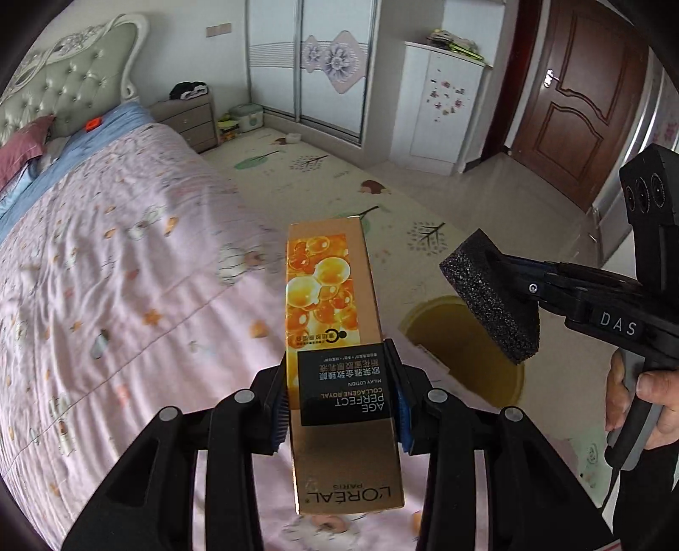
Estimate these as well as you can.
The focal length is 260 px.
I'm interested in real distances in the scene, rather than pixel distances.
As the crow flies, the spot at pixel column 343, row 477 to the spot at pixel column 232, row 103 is 2.29 m.
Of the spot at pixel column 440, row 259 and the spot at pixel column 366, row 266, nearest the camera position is the spot at pixel column 366, row 266.
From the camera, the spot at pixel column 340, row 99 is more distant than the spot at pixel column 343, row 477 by 1.08 m.
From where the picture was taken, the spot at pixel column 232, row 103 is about 1.57 m away.
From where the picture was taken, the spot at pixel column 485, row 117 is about 1.16 m away.
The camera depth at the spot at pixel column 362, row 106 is 1.08 m.
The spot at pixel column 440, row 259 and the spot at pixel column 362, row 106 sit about 0.85 m from each other.
